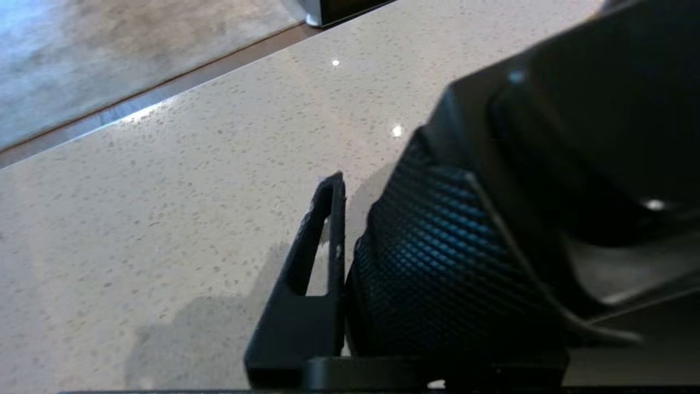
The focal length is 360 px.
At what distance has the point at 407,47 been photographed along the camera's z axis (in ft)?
0.99

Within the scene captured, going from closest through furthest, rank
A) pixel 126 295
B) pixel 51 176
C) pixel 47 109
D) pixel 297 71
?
pixel 126 295, pixel 51 176, pixel 297 71, pixel 47 109

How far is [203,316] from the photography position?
19.9cm

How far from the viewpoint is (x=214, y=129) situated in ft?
0.85

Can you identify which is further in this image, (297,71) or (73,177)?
(297,71)

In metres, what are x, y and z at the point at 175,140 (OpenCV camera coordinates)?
(-0.126, -0.043, 0.252)

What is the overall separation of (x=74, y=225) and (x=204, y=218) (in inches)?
3.19

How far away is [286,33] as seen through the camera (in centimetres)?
152.0

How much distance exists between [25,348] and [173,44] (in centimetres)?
160.2

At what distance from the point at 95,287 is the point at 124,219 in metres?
0.04

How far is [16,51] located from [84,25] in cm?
28.0

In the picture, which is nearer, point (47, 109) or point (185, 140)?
point (185, 140)

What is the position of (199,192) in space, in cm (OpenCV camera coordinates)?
(-10.0, -0.5, 23.4)

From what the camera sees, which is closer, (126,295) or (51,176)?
(126,295)

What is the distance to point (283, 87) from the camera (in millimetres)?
279

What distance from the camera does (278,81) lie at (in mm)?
282

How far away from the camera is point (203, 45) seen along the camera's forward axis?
148.5 centimetres

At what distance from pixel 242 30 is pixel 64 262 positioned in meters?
1.57

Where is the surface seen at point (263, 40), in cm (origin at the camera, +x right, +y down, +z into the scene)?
(-37.0, -68.6, 150.0)

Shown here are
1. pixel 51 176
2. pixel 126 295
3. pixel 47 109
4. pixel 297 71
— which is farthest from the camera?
pixel 47 109

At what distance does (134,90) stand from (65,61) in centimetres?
37.6

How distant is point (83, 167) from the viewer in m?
0.24

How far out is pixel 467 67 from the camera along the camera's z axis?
29.1 centimetres
